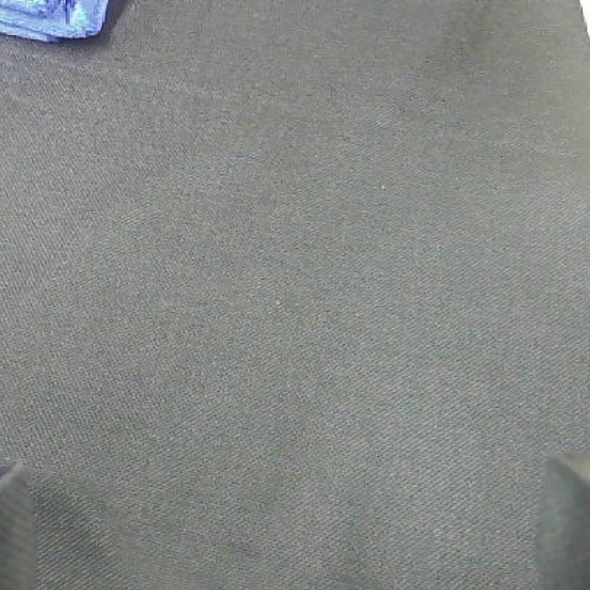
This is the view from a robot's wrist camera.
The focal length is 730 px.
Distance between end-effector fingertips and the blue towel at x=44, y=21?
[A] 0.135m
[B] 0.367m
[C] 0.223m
B
